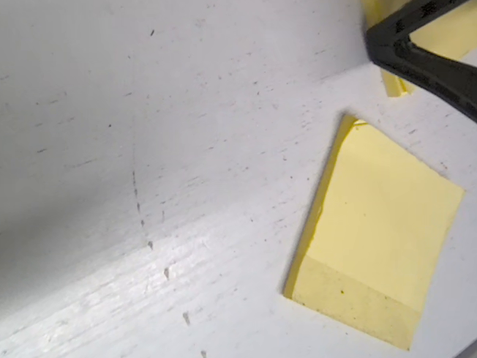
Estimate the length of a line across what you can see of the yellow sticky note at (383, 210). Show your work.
Actual size ≈ 7.6 cm
Edge pixels: (344, 322), (405, 150)
Size in pixels = √((405 − 344)² + (322 − 150)²) = 182 px
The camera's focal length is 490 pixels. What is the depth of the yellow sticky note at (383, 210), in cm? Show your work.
Distance from the camera = focal length × actual size ÷ size in pixels = 490 × 7.6 ÷ 182 = 20.5 cm
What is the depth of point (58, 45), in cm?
15.7
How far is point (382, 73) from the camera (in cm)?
21.9
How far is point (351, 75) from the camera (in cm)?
21.2
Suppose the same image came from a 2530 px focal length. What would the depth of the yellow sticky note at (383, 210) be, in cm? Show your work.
Distance from the camera = focal length × actual size ÷ size in pixels = 2530 × 7.6 ÷ 182 = 105.6 cm
